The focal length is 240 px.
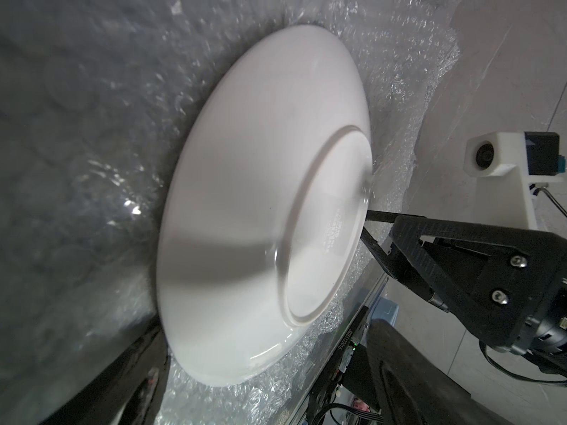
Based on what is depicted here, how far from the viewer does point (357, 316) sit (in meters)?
0.411

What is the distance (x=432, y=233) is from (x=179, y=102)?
152 mm

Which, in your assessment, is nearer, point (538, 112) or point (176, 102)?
point (176, 102)

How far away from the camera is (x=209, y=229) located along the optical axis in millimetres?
87

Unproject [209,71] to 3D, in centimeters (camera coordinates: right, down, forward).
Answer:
(-2.4, -4.3, 7.6)

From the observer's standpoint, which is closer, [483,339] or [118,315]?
[118,315]

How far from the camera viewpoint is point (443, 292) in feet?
0.468

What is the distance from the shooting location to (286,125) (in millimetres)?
96

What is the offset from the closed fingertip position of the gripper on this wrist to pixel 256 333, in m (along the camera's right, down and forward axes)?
(-0.009, 0.012, 0.031)

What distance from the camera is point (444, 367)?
25.07 inches

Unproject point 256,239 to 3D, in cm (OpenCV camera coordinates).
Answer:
(-1.2, 1.1, 10.4)

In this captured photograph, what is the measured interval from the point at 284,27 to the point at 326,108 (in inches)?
1.45

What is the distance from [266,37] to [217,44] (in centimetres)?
2.2

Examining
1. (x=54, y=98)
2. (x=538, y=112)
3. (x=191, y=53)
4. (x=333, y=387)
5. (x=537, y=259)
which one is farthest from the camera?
(x=538, y=112)

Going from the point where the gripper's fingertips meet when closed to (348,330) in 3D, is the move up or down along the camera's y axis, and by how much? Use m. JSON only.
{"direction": "down", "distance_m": 0.123}

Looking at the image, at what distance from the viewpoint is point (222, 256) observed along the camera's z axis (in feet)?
0.308

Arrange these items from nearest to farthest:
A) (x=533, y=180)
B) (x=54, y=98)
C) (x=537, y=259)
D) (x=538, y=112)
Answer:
(x=54, y=98)
(x=537, y=259)
(x=533, y=180)
(x=538, y=112)

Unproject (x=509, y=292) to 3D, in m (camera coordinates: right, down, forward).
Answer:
(0.116, 0.038, 0.131)

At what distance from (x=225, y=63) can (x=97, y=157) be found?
4.9 centimetres

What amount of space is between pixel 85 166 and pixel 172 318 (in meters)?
0.057

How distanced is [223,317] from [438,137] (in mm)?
577

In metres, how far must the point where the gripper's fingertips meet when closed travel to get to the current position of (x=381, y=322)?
0.044

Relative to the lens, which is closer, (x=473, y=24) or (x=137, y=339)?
(x=137, y=339)

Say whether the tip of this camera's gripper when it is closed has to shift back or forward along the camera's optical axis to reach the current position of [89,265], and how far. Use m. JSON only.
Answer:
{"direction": "back", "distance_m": 0.033}

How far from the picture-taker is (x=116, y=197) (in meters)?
0.065

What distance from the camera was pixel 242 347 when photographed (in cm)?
12.2

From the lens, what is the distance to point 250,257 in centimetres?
10.5
